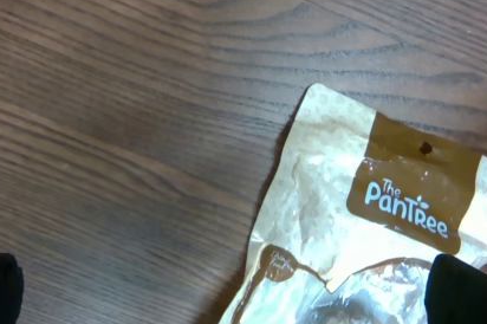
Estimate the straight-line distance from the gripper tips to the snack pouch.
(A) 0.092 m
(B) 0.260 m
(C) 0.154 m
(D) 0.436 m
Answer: (C)
